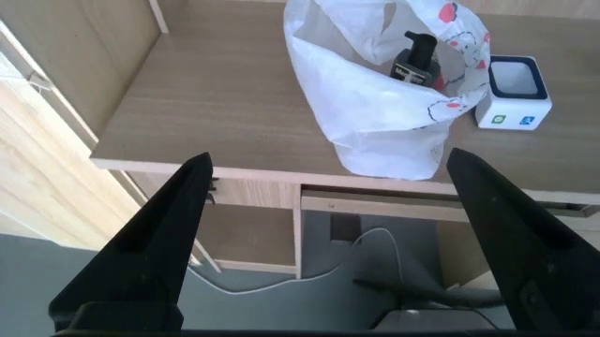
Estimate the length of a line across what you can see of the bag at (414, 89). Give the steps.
Physical span ≈ 22.7 cm
Edges: (303, 89), (487, 89)
Apparent span = 487 - 303 = 184 px
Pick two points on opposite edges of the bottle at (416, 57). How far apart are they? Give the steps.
Physical span ≈ 5.9 cm
Edges: (400, 52), (439, 65)
Apparent span = √((439 - 400)² + (65 - 52)²) = 41 px
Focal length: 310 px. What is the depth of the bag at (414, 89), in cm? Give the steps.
Distance from the camera = focal length · physical span / apparent span = 310 · 22.7 / 184 = 38.2 cm
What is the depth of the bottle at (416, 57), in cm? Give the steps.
Distance from the camera = focal length · physical span / apparent span = 310 · 5.9 / 41 = 44.6 cm
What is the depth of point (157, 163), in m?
0.463
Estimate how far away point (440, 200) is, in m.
0.539
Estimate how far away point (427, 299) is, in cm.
104.1
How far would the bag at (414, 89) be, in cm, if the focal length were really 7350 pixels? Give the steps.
Distance from the camera = focal length · physical span / apparent span = 7350 · 22.7 / 184 = 906.8 cm
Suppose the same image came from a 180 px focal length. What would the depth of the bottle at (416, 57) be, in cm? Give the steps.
Distance from the camera = focal length · physical span / apparent span = 180 · 5.9 / 41 = 25.9 cm
